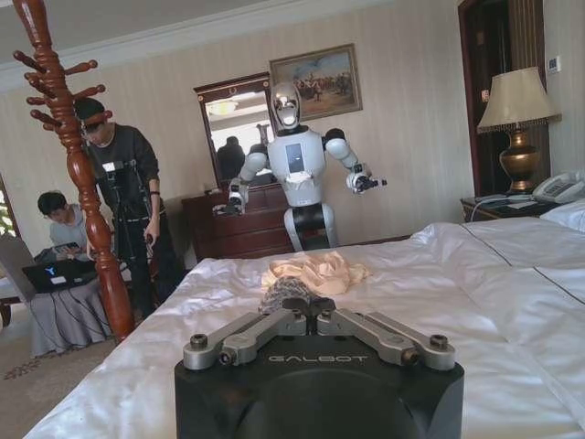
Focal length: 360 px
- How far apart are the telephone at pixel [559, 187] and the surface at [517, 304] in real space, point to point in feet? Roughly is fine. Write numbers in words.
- Five feet.
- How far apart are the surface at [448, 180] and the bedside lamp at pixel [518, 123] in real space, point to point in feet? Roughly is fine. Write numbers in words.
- Five feet.
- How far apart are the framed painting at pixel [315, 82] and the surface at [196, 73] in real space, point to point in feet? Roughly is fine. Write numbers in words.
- Four feet.
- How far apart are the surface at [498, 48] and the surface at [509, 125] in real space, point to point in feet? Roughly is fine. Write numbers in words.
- Five feet.
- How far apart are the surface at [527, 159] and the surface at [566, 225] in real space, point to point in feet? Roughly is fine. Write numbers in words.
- Three feet.
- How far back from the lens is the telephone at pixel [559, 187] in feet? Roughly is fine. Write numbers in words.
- Six feet.
